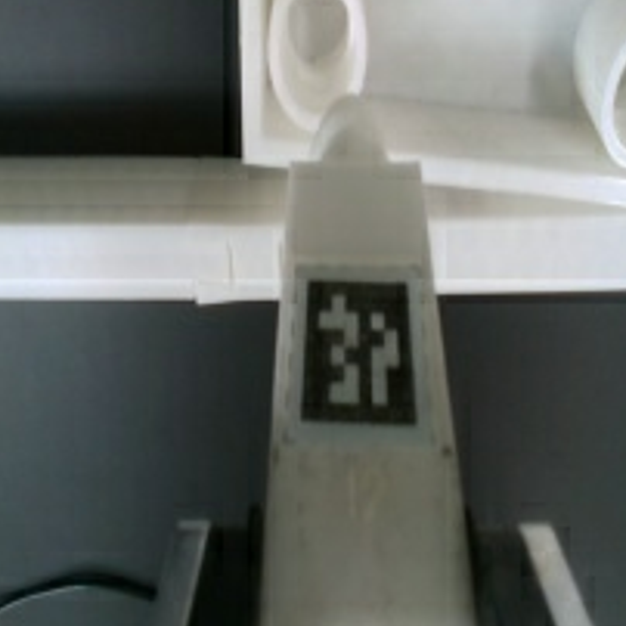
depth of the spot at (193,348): 9.9 inches
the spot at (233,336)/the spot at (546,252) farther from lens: the spot at (233,336)
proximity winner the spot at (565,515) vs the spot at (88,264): the spot at (88,264)
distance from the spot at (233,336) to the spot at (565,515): 8.1 inches
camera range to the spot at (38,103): 8.1 inches
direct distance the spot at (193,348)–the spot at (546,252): 6.5 inches
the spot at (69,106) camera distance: 8.1 inches
